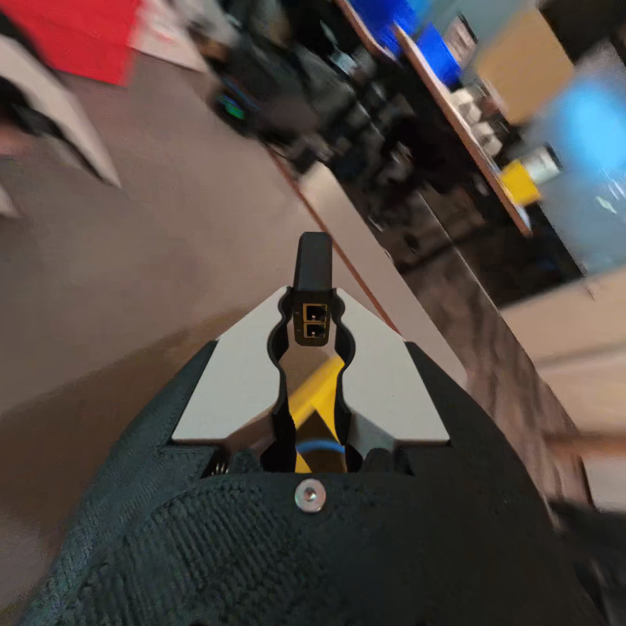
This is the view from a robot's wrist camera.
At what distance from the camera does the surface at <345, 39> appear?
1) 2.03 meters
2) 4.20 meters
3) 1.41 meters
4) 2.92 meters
3)
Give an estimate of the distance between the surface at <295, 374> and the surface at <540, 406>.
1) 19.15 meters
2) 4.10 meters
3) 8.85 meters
2)
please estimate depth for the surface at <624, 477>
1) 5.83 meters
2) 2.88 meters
2)
